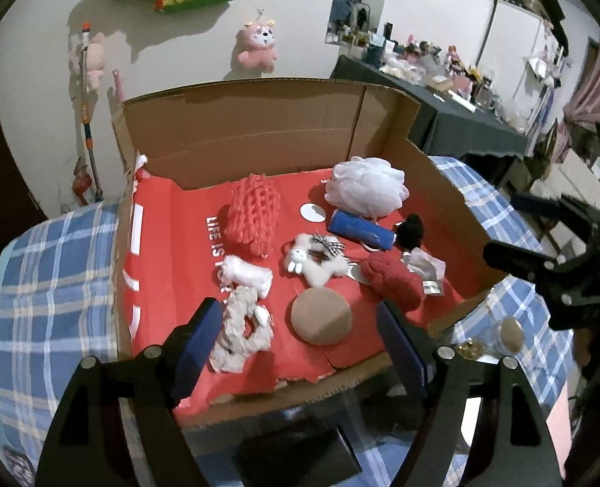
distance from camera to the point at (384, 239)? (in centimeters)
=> 26.1 centimetres
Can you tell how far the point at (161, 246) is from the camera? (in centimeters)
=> 20.8 centimetres
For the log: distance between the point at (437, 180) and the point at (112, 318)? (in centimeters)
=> 39.6 centimetres
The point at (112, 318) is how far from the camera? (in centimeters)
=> 17.7 centimetres
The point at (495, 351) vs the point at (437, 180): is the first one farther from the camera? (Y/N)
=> N
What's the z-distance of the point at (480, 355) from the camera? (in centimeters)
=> 16.4 centimetres
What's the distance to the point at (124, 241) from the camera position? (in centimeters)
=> 16.4 centimetres
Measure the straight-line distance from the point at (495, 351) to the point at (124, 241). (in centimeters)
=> 33.1 centimetres
